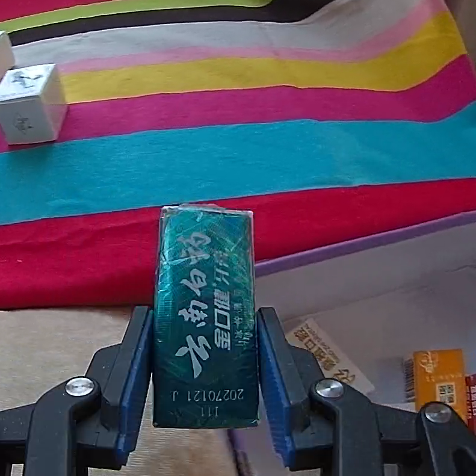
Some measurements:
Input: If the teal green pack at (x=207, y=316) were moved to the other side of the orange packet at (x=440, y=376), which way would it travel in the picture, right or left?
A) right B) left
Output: A) right
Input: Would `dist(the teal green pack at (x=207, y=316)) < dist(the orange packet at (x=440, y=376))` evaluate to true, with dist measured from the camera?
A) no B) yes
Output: B) yes
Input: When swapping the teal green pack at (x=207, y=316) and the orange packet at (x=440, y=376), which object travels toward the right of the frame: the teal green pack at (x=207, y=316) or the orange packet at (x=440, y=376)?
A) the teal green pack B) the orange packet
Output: A) the teal green pack
